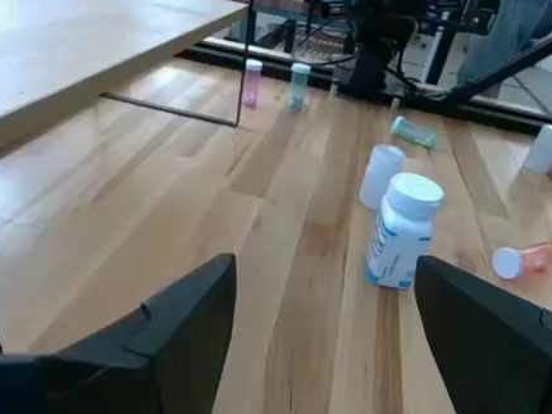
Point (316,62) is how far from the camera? Depth: 0.791 metres.
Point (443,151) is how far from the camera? Depth: 0.569 metres.
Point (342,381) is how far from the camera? Depth: 0.258 metres.
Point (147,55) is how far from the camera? Depth: 0.259 metres.
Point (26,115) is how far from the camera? Depth: 0.175 metres.
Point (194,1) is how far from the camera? Depth: 0.402 metres.
